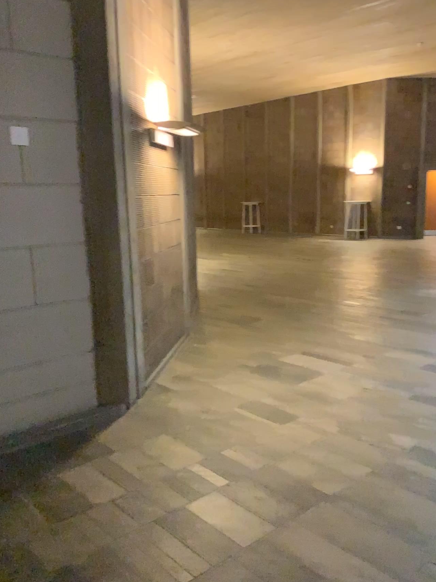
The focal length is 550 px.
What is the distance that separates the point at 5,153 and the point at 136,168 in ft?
3.71

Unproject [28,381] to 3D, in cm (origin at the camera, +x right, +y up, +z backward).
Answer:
(-129, -62, -370)

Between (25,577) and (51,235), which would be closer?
(25,577)

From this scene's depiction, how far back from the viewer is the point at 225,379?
182 inches

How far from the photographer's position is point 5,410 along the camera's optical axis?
361cm

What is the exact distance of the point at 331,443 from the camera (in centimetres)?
342

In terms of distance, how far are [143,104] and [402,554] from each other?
12.6 feet

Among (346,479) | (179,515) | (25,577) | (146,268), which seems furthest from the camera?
(146,268)

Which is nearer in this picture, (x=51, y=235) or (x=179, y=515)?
(x=179, y=515)

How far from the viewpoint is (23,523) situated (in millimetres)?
2657

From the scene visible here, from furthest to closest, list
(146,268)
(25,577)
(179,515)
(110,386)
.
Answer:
(146,268) → (110,386) → (179,515) → (25,577)

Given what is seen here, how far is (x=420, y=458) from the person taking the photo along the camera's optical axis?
10.5ft

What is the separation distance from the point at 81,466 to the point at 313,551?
1461 mm

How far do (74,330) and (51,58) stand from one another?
182 cm

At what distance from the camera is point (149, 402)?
418 cm

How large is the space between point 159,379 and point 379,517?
2420mm

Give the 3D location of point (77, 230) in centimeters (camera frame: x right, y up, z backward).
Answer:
(-99, 43, -383)

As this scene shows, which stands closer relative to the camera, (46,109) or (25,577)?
(25,577)

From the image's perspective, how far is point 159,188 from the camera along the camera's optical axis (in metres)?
4.76

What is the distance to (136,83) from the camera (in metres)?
4.59

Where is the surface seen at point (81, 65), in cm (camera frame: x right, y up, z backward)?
(-90, 150, -364)

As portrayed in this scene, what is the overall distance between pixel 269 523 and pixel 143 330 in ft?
7.22

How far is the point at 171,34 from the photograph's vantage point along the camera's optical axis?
4.69 meters
